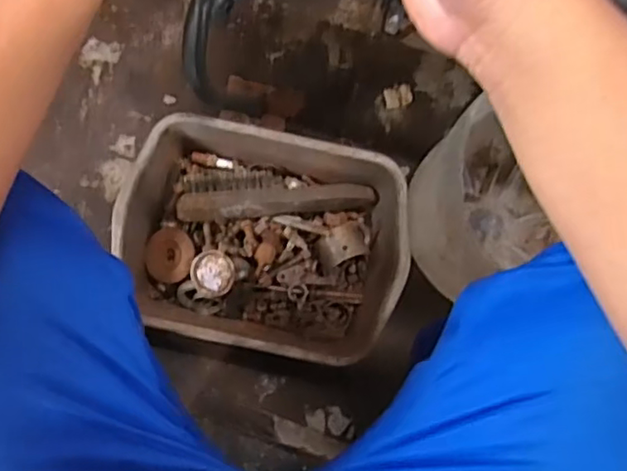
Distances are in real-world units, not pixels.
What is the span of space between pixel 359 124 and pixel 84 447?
624 millimetres

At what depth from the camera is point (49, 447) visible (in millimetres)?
344

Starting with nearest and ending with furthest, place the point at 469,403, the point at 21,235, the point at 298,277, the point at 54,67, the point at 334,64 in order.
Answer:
the point at 54,67 → the point at 21,235 → the point at 469,403 → the point at 298,277 → the point at 334,64

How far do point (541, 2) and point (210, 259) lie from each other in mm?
568

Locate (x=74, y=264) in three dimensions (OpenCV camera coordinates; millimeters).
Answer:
(-150, 18, 376)

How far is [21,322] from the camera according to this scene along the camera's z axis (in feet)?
1.11

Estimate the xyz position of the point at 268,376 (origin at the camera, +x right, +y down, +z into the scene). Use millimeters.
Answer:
(-62, 191, 828)

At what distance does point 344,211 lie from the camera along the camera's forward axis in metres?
0.82

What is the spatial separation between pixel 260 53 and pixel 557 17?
26.52 inches

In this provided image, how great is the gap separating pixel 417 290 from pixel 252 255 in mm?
218

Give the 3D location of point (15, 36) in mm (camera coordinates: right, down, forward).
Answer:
(-124, -83, 247)

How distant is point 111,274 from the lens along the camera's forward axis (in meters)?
0.41

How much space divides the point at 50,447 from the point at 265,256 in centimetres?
44.4

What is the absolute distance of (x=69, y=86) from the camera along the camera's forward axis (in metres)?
0.84

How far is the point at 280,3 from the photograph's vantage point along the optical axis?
882 mm

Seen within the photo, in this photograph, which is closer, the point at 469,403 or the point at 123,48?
the point at 469,403

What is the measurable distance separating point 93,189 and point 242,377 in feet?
1.08

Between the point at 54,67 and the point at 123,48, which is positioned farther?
the point at 123,48

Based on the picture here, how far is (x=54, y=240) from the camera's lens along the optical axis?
366 millimetres

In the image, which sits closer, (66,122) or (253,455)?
(253,455)

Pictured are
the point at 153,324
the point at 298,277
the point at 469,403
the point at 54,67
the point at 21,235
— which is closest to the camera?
the point at 54,67

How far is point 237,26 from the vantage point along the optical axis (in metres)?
0.88

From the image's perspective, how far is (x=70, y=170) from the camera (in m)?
0.83
